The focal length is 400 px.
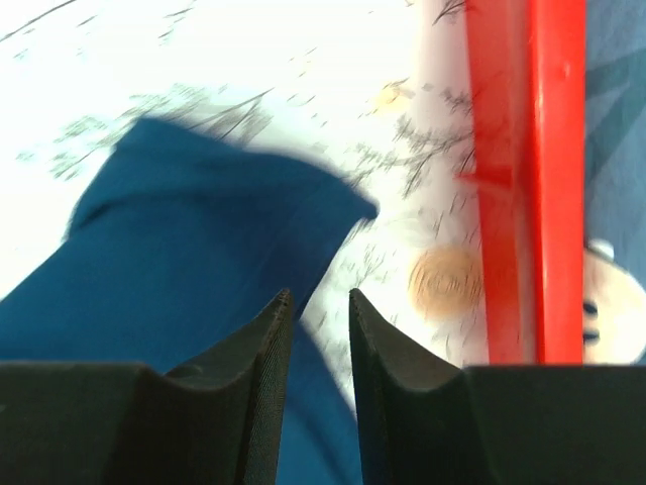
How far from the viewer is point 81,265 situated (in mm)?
165

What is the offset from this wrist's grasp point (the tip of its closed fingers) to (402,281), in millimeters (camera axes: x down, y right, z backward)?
(-2, 40, -43)

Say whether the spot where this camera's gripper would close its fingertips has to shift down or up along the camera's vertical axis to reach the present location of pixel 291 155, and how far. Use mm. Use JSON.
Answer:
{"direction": "up", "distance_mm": 59}

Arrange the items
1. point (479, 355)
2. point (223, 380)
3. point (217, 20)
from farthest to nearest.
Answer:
point (479, 355), point (217, 20), point (223, 380)

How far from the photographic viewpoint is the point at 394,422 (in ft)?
0.180

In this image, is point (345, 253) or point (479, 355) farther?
point (479, 355)

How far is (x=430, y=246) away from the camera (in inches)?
7.42

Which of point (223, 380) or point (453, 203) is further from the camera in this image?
point (453, 203)

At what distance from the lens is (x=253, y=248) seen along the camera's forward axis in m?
0.173

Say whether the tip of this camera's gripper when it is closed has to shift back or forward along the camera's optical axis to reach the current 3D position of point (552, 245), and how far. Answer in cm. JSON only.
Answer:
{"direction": "back", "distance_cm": 4.0}

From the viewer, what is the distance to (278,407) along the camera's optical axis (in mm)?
104

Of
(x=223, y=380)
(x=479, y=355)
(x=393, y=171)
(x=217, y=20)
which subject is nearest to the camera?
(x=223, y=380)

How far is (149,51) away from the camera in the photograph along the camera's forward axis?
0.154 meters

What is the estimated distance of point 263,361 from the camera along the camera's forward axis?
8.3 centimetres

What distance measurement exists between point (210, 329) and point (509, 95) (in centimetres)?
14.5

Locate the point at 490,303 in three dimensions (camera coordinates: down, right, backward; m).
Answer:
(0.028, 0.081, -0.192)

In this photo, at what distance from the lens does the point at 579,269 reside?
112 millimetres

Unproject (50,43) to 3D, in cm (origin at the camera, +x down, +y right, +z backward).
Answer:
(-7.8, -10.5, -15.1)

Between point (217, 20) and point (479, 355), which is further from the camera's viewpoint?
point (479, 355)

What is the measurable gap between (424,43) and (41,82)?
15.4 cm

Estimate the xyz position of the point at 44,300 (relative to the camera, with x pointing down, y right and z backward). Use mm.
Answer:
(23, -120, -168)

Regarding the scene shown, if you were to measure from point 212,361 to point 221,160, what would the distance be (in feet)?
0.340

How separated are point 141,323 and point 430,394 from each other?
0.158 meters

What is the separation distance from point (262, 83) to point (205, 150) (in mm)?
36

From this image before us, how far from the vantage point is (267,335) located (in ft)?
0.319

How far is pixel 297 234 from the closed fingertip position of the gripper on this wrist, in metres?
0.038
